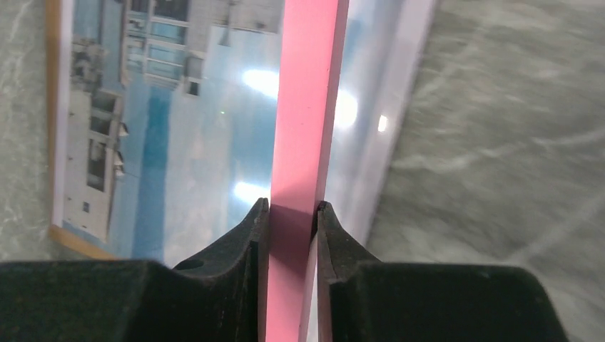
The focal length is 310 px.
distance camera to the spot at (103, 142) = 26.6 cm
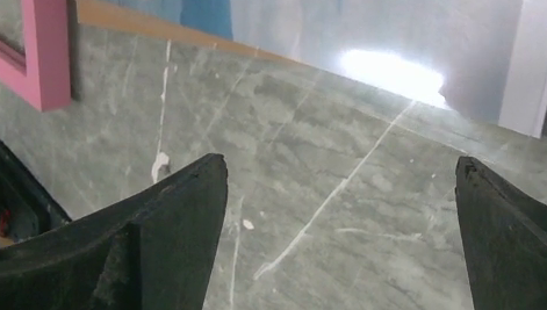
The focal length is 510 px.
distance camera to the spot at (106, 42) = 34.3 cm
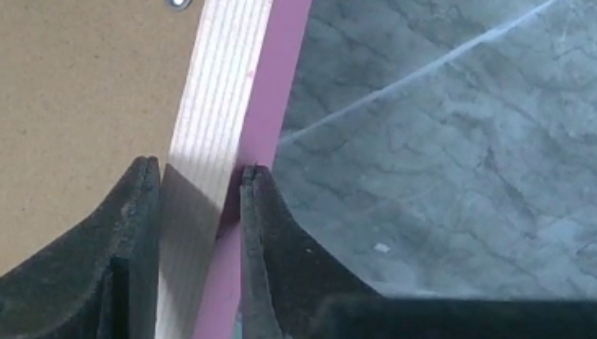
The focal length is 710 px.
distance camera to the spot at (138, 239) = 9.9 cm
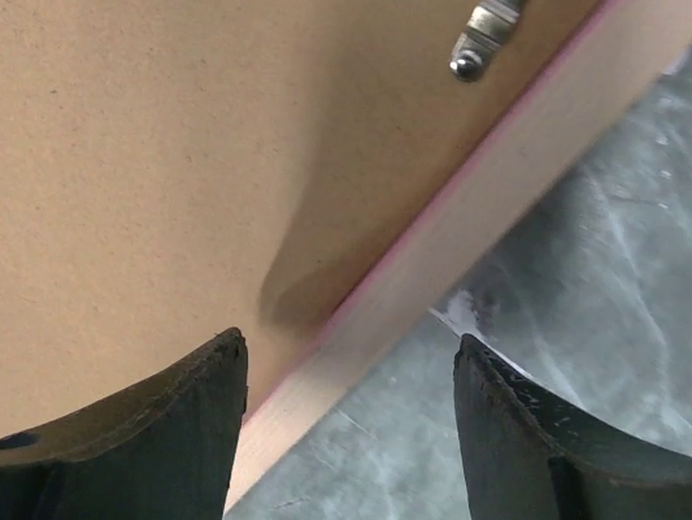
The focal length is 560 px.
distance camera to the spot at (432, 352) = 16.4 cm
